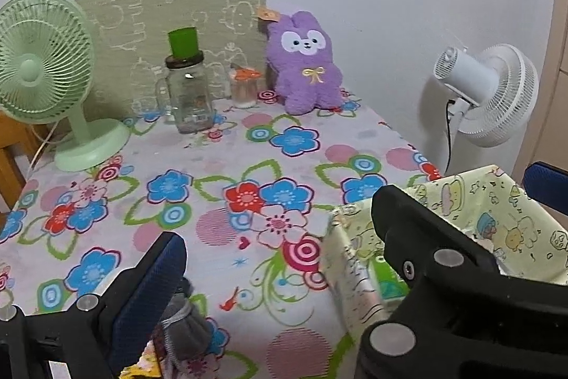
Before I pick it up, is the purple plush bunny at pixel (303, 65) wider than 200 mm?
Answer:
No.
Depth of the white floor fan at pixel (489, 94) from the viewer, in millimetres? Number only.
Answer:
726
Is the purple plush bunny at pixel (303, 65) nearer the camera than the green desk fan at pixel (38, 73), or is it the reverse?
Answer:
green desk fan
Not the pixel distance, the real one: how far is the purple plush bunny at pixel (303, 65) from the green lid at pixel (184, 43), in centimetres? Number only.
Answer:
22.9
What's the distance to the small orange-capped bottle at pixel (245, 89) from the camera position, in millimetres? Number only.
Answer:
641
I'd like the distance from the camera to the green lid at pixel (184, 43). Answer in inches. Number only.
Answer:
20.0
